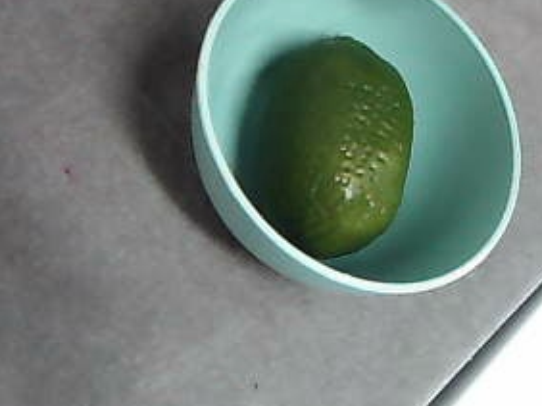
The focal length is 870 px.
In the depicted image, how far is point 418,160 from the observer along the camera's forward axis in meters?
0.34

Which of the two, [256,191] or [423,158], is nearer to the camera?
[256,191]

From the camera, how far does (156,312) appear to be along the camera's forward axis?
0.977 feet

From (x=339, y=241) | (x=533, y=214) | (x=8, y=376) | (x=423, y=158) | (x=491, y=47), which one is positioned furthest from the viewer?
(x=491, y=47)

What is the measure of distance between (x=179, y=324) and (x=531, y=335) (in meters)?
0.15

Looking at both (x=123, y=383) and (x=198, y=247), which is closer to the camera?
(x=123, y=383)

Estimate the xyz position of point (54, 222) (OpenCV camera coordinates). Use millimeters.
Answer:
(-71, 7, 295)

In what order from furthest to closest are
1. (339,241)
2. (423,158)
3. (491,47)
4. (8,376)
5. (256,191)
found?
(491,47) > (423,158) > (256,191) > (339,241) > (8,376)

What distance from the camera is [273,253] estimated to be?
267mm

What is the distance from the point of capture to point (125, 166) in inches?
12.28

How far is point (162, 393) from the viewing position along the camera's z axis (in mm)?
289

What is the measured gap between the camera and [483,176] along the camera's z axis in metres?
0.32

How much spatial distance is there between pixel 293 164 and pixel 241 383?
0.08 m

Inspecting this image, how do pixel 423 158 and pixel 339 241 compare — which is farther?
pixel 423 158

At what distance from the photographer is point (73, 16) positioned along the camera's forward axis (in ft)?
1.06

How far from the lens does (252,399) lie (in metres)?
0.30

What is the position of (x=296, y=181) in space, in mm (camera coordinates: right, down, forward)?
(9, -7, 293)

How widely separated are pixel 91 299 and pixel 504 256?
0.17 metres

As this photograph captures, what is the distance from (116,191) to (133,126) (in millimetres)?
26

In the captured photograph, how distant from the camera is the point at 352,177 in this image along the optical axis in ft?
0.95

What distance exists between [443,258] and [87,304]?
11.9 centimetres

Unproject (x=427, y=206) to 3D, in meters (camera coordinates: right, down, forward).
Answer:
(0.059, 0.001, 0.325)

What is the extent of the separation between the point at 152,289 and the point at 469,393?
0.428ft
